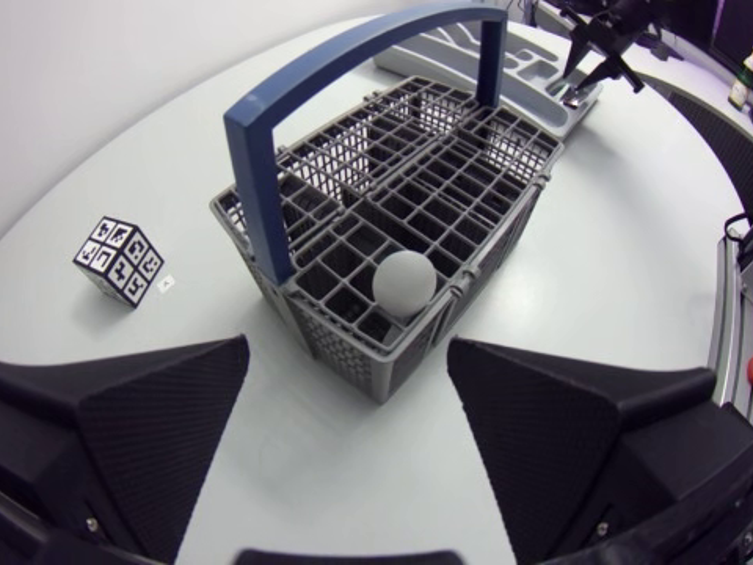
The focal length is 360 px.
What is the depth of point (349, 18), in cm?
76.3
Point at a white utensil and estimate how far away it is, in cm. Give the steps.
Position in the image: (407, 283)
Opposite edges: (380, 307), (428, 259)
Span in the image = sqrt((428 - 380)^2 + (307 - 259)^2) = 68 px
Physical span ≈ 2.9 cm
Distance from the camera = focal length * physical span / span in the image = 360 * 2.9 / 68 = 15.4 cm
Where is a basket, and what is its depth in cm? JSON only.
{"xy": [378, 173], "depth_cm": 21.5}
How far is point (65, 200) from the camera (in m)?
0.426
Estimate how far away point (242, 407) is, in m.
0.252
